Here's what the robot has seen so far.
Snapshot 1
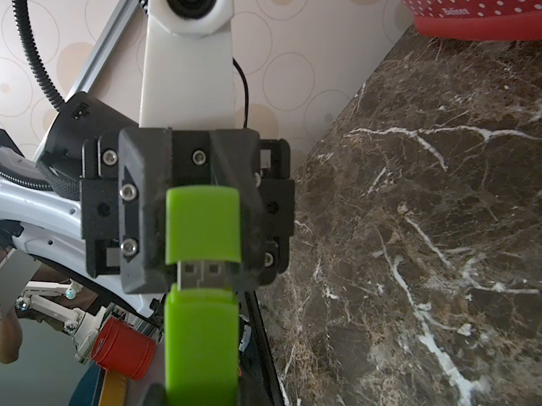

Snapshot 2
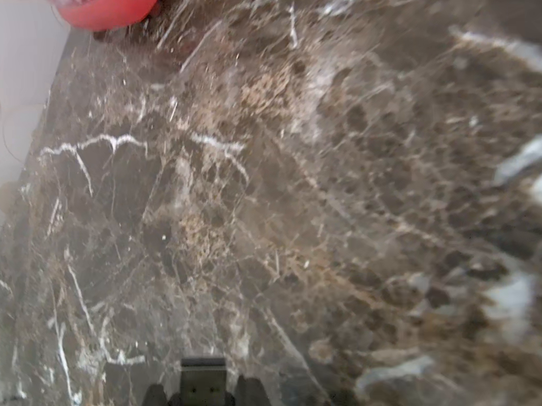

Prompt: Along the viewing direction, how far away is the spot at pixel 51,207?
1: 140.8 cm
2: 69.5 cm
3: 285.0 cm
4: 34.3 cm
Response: 4

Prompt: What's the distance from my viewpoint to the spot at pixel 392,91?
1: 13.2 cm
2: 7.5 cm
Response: 1

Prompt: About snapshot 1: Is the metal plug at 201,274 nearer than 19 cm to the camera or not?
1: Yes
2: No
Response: 1

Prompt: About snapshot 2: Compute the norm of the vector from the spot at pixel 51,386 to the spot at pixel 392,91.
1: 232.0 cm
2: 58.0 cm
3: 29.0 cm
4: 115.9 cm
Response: 3

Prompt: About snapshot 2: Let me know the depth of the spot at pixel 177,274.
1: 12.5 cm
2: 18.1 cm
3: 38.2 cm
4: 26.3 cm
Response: 2

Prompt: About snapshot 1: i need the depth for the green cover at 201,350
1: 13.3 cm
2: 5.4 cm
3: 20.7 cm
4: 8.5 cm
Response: 4

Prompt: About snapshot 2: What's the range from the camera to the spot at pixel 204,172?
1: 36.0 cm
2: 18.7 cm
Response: 2

